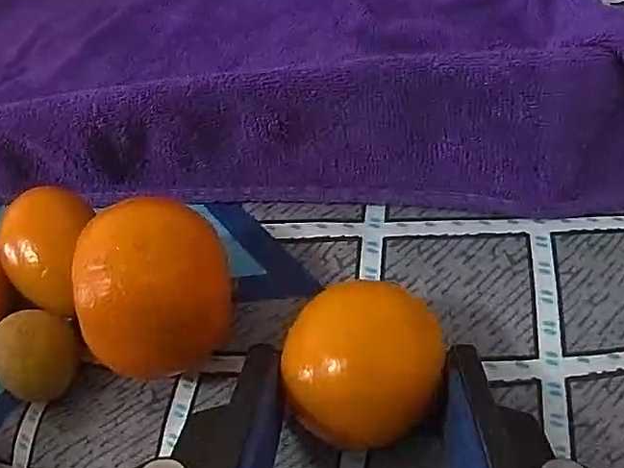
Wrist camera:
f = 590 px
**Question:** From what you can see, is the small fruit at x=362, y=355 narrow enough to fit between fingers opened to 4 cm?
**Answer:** yep

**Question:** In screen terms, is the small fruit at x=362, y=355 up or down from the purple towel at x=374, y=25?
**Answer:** down

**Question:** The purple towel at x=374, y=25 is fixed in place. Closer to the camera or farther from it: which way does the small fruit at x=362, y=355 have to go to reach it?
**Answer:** farther

